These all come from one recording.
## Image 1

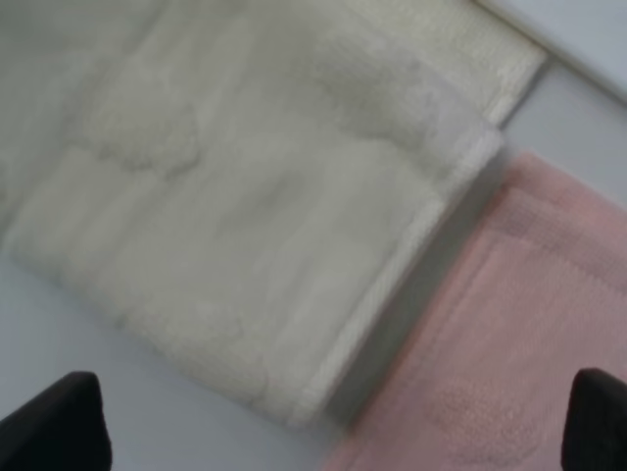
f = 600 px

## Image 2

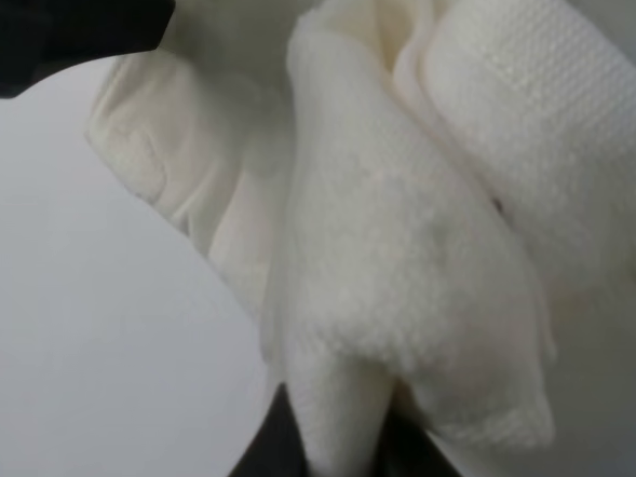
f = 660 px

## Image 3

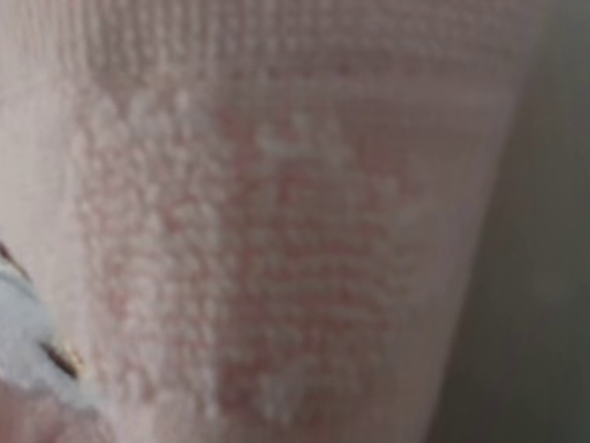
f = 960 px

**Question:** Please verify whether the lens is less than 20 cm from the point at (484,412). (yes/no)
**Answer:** Yes.

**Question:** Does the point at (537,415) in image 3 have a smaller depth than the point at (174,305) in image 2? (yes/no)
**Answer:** Yes.

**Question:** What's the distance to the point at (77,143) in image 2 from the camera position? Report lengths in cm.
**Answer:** 28.8 cm.

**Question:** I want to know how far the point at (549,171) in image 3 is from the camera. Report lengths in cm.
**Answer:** 11.3 cm.

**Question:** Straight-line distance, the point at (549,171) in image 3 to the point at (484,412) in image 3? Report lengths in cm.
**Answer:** 3.2 cm.

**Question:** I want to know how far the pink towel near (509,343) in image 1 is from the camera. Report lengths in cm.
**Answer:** 19.9 cm.

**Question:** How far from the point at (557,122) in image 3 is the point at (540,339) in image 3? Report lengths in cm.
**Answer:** 2.6 cm.

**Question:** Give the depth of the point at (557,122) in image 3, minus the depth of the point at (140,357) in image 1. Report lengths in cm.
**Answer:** -8.8 cm.

